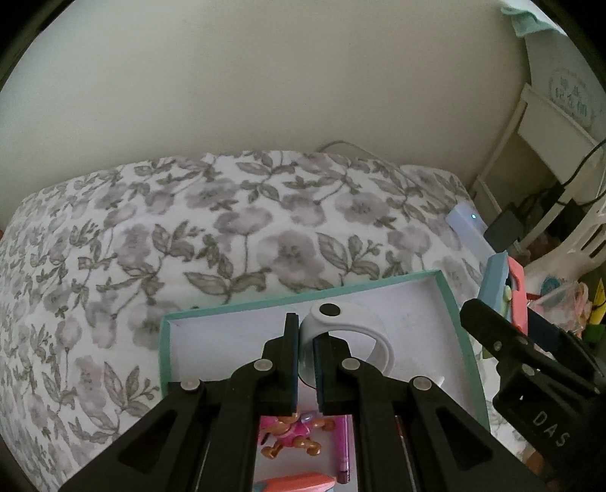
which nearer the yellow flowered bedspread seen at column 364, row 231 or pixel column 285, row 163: Not in the image.
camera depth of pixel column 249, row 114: 332 mm.
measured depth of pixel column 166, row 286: 221 mm.
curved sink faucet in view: NO.
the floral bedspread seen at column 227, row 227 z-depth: 270 mm.
